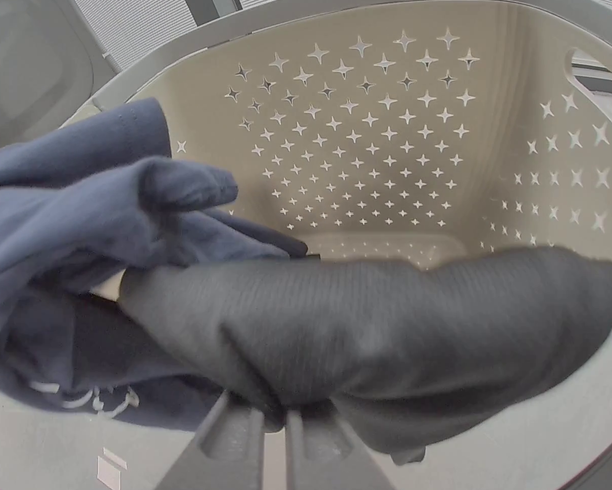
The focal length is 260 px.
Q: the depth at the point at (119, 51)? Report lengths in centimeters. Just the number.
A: 60.9
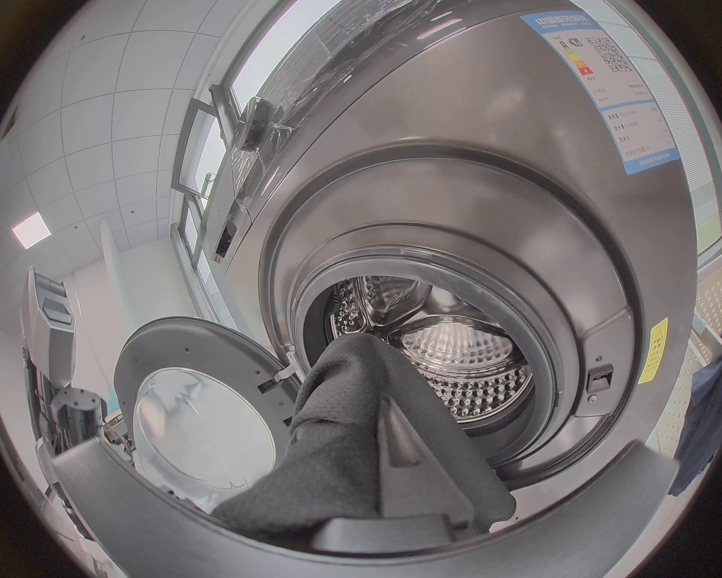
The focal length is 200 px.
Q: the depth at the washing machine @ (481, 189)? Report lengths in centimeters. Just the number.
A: 9.3
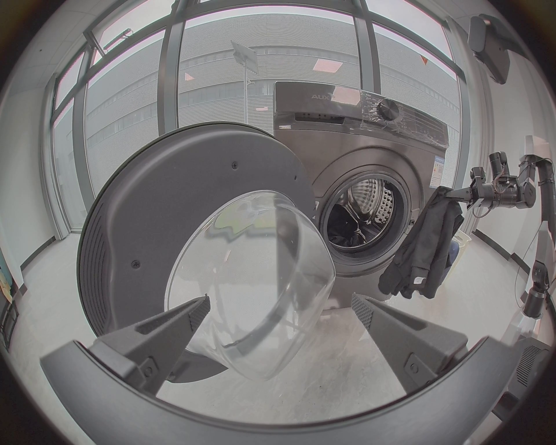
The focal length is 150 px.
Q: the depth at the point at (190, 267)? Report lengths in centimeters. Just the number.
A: 13.4
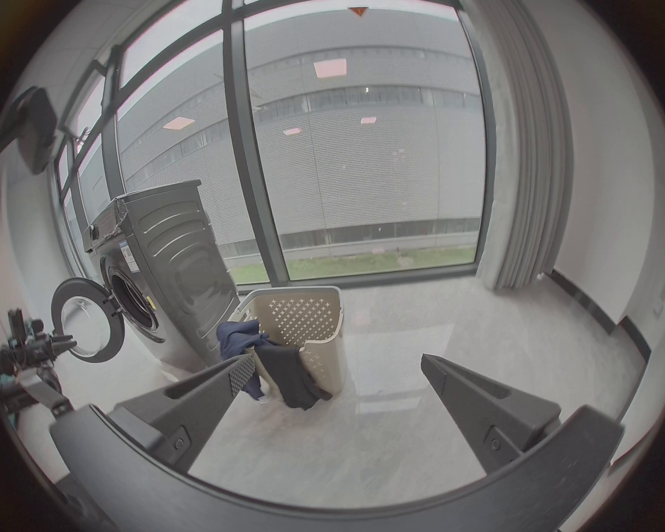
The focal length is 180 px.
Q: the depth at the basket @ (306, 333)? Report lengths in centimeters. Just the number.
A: 77.0
